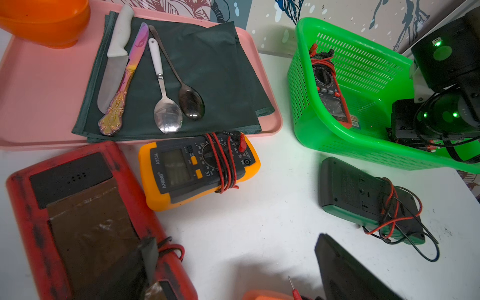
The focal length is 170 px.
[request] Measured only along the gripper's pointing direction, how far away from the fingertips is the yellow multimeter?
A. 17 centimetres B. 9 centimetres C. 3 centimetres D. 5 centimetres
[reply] B.
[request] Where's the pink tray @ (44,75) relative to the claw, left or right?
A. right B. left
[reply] B.
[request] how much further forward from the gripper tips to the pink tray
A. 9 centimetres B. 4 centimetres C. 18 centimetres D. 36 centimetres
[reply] C.
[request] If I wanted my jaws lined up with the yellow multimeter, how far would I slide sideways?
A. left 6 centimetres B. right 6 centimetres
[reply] A.
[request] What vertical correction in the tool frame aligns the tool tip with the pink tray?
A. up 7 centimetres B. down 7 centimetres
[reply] A.
